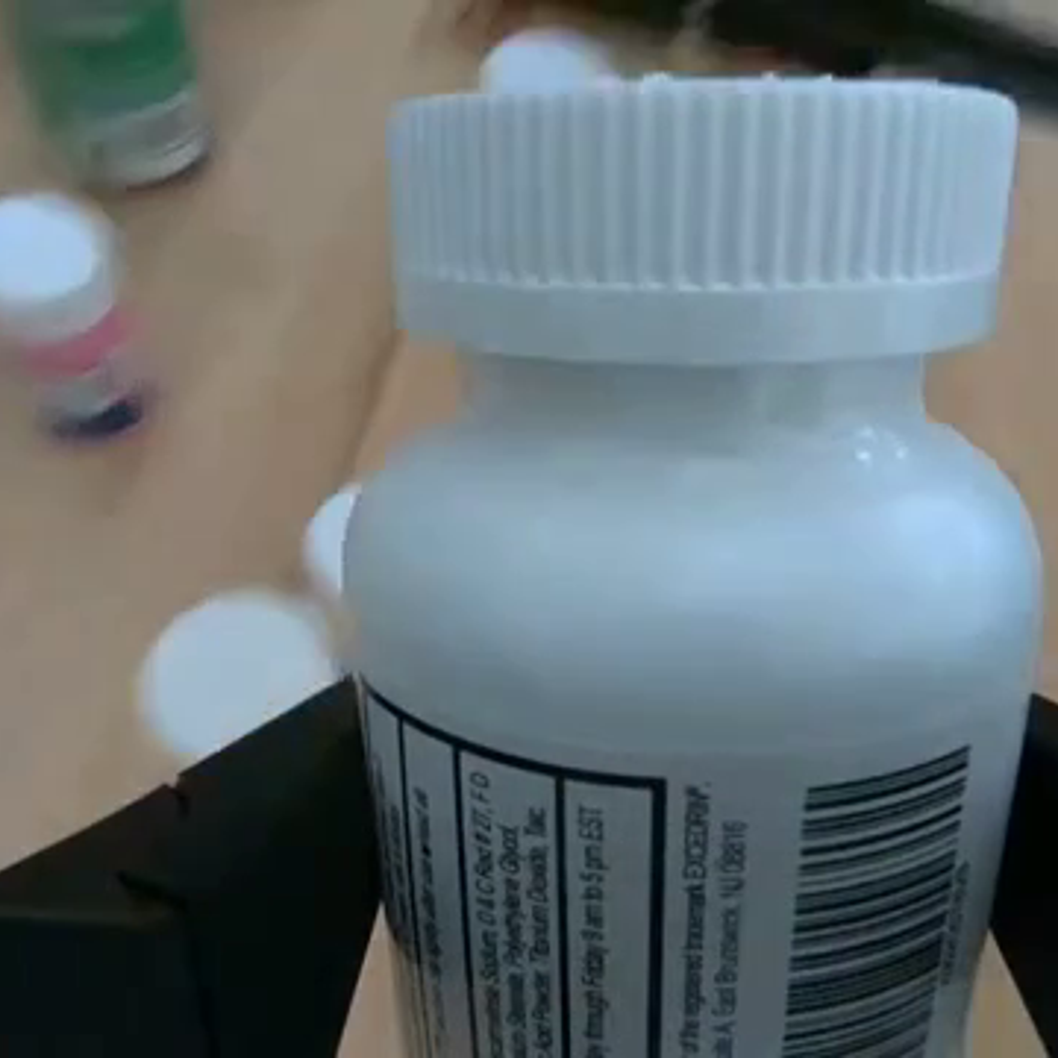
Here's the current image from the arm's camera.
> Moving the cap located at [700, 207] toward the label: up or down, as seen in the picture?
Down.
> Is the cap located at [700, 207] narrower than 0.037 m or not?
Yes.
